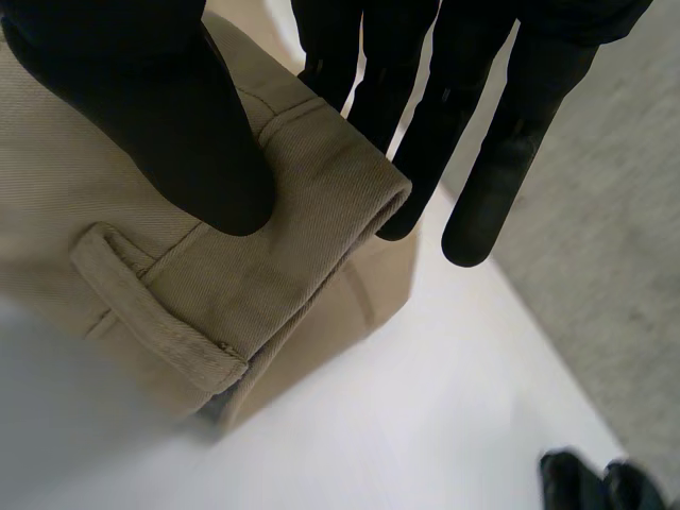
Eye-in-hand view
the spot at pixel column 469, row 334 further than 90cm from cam No
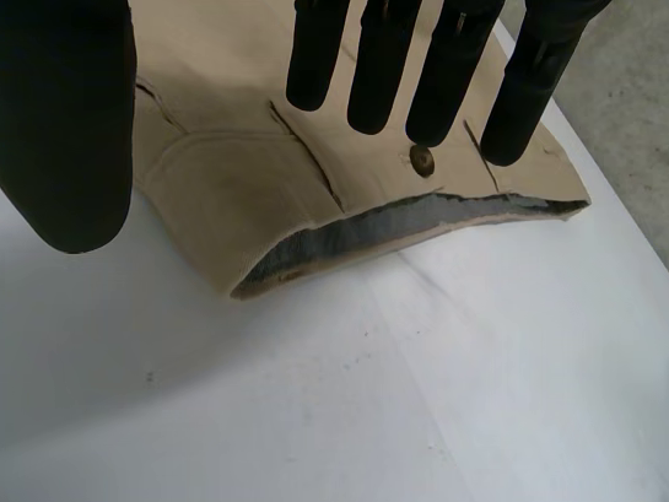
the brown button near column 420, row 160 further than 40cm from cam No
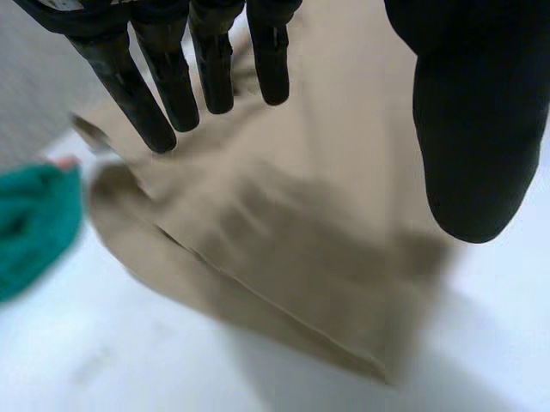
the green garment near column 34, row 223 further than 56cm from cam No
